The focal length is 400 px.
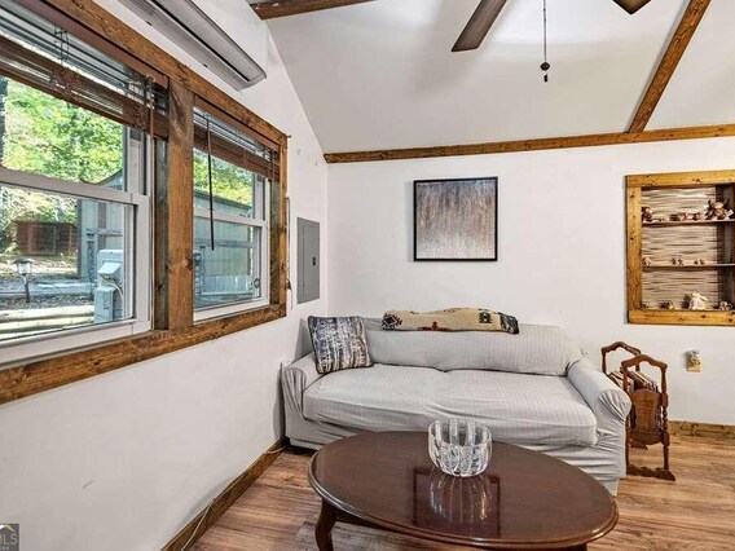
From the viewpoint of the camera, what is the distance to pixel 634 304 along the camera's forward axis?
326 centimetres

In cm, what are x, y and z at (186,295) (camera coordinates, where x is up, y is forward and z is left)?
(-9, 183, 83)

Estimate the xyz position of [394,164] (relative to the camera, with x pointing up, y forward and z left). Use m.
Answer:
(1.00, 3.66, -0.23)

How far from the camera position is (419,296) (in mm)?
3631

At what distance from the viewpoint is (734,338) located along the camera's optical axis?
312 centimetres

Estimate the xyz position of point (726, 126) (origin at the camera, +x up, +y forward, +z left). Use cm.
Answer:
(110, 310, -264)

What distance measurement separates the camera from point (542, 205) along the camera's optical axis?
11.2 ft

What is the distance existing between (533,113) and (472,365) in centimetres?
198

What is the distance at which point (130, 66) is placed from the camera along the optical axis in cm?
151

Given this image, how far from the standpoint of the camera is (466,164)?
354cm

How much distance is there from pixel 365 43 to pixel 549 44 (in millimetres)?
1164

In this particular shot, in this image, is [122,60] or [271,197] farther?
[271,197]

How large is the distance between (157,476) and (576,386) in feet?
8.14

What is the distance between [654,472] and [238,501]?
2.47 m

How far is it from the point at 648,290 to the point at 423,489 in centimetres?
282

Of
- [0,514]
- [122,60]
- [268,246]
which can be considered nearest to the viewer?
[0,514]

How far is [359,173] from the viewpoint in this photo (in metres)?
3.73

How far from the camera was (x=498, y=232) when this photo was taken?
349cm

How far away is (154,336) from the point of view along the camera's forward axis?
162cm

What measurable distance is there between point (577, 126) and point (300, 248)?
2365 mm

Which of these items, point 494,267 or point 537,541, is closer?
point 537,541

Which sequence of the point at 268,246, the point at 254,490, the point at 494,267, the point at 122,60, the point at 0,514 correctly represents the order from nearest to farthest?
the point at 0,514 < the point at 122,60 < the point at 254,490 < the point at 268,246 < the point at 494,267

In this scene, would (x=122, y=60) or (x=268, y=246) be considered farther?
(x=268, y=246)
